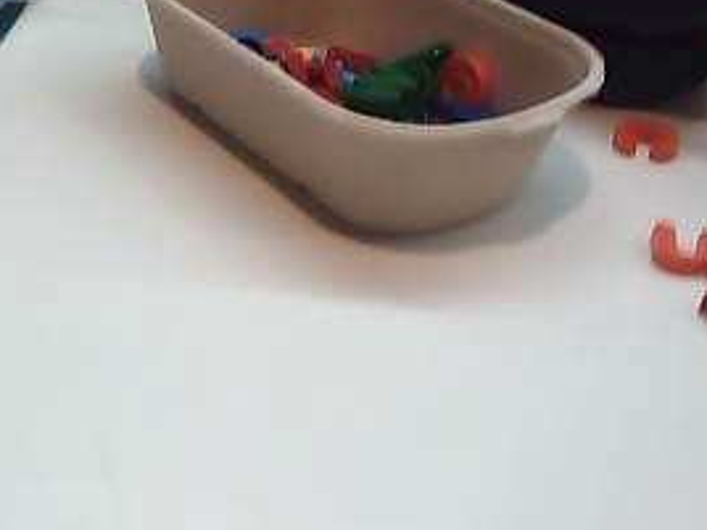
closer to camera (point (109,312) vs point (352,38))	point (109,312)
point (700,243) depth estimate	41.7 cm
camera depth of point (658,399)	35.1 cm
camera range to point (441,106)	45.4 cm
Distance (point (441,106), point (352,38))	7.6 cm
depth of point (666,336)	37.8 cm
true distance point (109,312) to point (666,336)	16.8 cm
